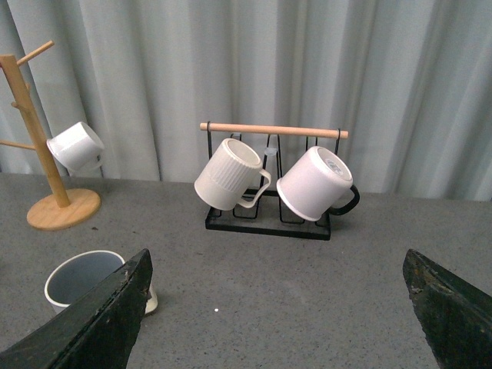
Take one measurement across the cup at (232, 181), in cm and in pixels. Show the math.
Physical size ≈ 11.5 cm
Opposite edges: (214, 207), (254, 151)
Size in the image = √((254 - 214)² + (207 - 151)²) = 69 px
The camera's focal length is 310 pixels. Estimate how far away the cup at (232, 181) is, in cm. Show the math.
Distance = focal length × physical size / size in the image = 310 × 11.5 / 69 = 51.7 cm
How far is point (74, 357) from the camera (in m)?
0.062
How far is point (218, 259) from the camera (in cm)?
49.4
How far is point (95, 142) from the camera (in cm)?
55.4
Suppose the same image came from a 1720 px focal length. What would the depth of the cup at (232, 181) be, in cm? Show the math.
Distance = focal length × physical size / size in the image = 1720 × 11.5 / 69 = 286.7 cm
